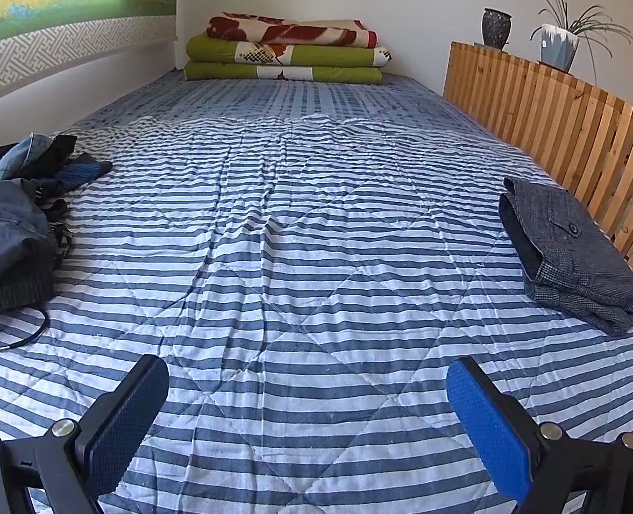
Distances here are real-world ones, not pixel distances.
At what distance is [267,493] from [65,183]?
553 millimetres

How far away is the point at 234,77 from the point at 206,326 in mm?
1271

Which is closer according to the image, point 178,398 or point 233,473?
point 233,473

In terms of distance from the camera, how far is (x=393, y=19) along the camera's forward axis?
54.36 inches

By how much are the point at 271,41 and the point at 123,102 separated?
629mm

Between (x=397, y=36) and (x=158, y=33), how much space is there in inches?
47.64

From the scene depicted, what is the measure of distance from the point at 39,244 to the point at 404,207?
1.503 feet

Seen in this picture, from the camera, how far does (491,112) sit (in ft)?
2.969

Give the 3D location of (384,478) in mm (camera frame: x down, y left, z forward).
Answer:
(146, -46, 181)

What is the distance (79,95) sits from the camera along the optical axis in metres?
0.777

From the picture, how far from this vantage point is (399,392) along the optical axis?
0.234 m

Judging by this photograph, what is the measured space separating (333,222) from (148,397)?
1.118 ft

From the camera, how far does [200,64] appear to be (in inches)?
46.96

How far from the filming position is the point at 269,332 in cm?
27.3

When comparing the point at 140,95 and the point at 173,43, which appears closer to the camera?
the point at 140,95

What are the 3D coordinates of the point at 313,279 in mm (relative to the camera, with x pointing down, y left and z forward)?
(22, 3, 330)

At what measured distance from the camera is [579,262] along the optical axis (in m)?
0.307

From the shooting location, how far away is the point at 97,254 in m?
0.338

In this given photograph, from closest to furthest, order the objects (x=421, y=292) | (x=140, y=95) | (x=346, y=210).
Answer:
(x=421, y=292), (x=346, y=210), (x=140, y=95)

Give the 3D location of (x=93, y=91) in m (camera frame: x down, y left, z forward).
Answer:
(-0.577, 0.763, 0.845)

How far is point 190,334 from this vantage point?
0.864 ft

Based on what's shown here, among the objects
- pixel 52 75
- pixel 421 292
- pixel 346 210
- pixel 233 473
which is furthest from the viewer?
pixel 52 75

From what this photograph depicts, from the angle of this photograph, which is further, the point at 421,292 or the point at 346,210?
the point at 346,210
